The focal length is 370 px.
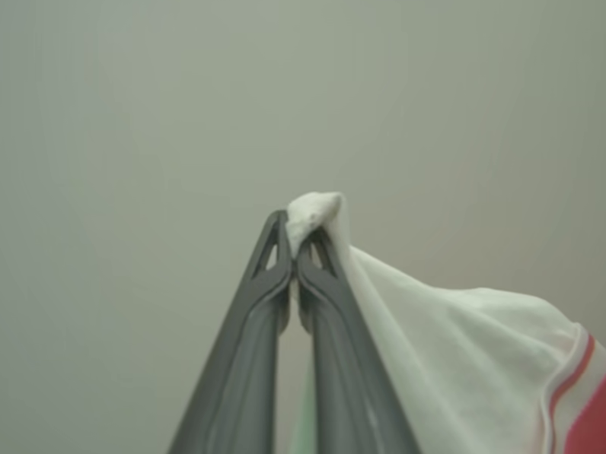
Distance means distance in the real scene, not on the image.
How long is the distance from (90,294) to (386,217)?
0.359 m

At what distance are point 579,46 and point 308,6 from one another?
0.383 m

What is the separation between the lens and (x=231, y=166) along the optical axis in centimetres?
42.5

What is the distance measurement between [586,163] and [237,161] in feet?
1.530

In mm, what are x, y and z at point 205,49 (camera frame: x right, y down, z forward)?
(-114, -209, 413)

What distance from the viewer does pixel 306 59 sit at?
17.32 inches

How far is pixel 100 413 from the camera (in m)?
0.344

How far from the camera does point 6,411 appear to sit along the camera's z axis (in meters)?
0.343

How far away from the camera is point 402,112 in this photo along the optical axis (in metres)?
0.464

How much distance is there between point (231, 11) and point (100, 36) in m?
0.155

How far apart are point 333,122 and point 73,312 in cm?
36.5

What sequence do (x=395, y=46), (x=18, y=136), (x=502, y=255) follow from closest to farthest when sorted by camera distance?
(x=18, y=136)
(x=395, y=46)
(x=502, y=255)

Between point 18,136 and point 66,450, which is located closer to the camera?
point 66,450

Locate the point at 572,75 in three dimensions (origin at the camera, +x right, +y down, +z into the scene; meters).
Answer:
(0.369, -0.207, 0.504)

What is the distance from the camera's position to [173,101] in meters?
0.406

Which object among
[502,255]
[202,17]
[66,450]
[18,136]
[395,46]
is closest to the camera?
[66,450]

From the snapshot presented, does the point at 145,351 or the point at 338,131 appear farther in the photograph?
the point at 338,131

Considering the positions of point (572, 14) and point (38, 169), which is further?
point (572, 14)

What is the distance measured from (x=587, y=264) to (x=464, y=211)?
194 millimetres

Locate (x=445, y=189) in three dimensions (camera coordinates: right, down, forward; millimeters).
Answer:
(181, -48, 481)

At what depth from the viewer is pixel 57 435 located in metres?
0.323

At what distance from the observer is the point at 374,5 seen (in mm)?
462

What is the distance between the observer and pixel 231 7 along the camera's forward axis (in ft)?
1.383
